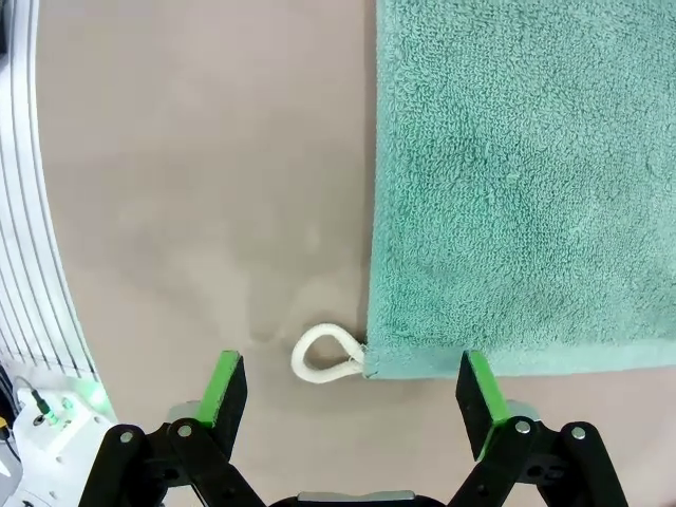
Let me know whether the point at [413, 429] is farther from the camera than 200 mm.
no
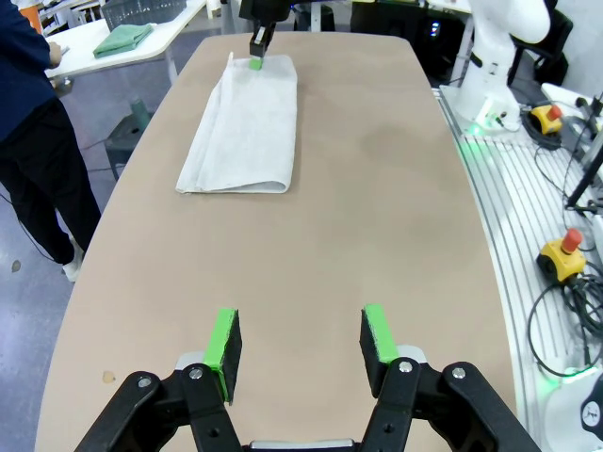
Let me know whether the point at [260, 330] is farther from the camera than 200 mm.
yes
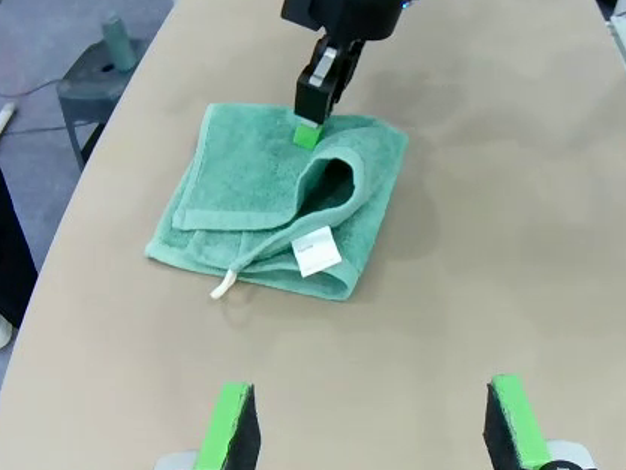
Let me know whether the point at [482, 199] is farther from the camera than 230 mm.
yes
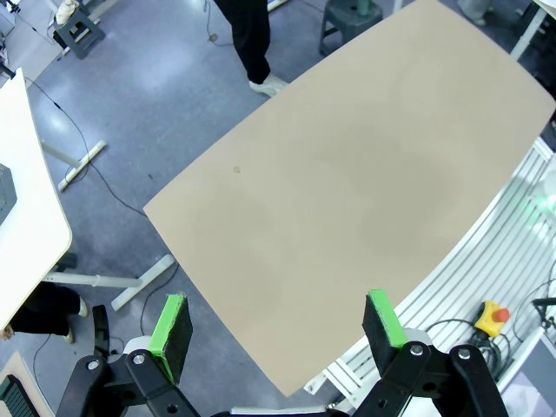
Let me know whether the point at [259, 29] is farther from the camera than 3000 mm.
no
